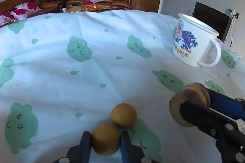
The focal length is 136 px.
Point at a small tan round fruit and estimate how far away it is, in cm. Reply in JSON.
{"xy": [106, 140], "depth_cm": 10.6}
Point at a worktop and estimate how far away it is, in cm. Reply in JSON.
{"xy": [65, 87], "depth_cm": 17.3}
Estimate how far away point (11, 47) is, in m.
0.195
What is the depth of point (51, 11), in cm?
217.2
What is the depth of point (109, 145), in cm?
10.6
